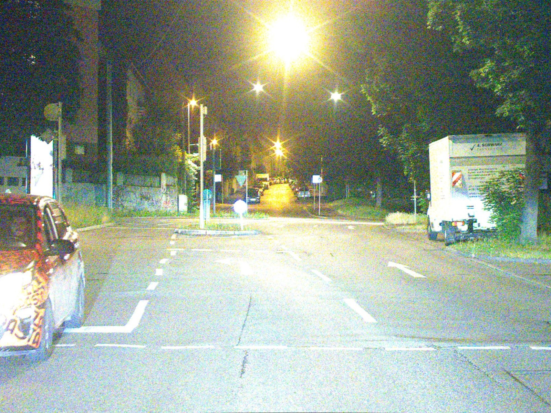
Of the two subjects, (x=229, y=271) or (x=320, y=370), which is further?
(x=229, y=271)

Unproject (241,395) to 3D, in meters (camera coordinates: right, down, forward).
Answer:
(-0.26, 1.40, 8.79)

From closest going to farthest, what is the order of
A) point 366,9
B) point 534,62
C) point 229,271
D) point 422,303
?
point 422,303, point 229,271, point 534,62, point 366,9

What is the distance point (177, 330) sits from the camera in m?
13.0

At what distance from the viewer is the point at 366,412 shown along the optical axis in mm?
8239

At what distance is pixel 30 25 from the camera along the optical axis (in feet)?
164

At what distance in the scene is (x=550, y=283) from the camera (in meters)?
20.0

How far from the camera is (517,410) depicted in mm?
8412

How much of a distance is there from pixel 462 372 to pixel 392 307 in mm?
5810

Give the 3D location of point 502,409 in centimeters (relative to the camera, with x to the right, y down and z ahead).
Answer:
(162, 143, 838)

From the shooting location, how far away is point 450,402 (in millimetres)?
8659

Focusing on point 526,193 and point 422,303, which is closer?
point 422,303

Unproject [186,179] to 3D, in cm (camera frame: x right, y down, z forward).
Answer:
(-581, -173, 7672)

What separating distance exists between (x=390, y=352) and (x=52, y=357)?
3227 mm

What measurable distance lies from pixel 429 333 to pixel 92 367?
420cm

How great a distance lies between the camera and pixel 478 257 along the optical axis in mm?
27522

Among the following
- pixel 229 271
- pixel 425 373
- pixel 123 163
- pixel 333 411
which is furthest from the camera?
pixel 123 163

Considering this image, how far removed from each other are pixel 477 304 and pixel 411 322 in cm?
279

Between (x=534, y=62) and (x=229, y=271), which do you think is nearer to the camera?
(x=229, y=271)

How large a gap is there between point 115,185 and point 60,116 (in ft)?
63.1

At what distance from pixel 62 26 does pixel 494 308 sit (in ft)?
126

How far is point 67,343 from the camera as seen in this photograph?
11583mm

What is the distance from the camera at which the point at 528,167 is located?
103 ft
